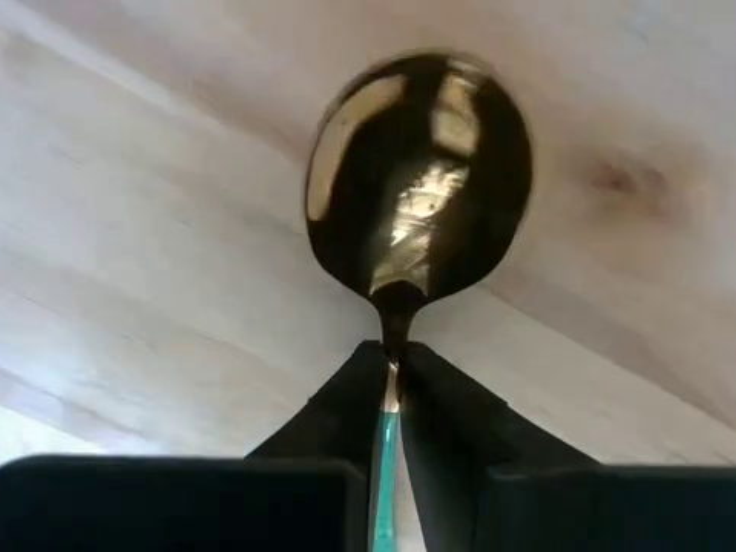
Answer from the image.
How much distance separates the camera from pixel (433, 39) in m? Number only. 0.088
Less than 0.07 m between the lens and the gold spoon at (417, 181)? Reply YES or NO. NO.
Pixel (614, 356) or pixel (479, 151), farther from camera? pixel (614, 356)
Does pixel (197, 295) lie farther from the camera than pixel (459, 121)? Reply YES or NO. YES.
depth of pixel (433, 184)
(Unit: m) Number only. 0.096
